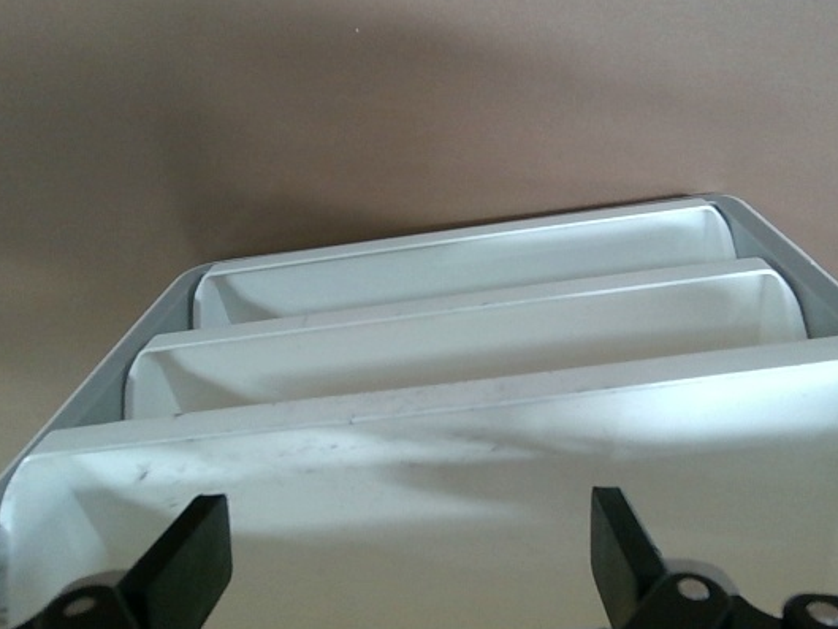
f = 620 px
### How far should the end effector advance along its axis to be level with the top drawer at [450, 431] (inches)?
approx. 0.6 in

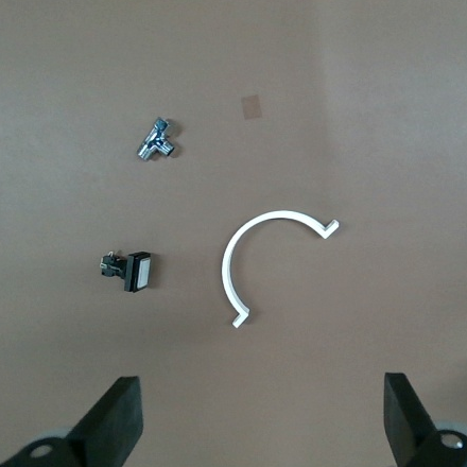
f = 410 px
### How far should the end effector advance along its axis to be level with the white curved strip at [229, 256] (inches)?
approx. 15.3 in

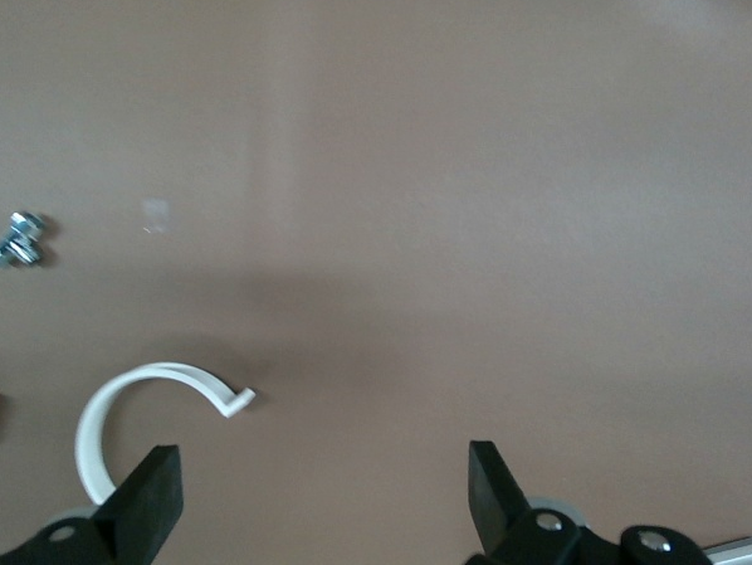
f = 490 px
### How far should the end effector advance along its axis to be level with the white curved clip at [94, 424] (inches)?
approx. 11.4 in

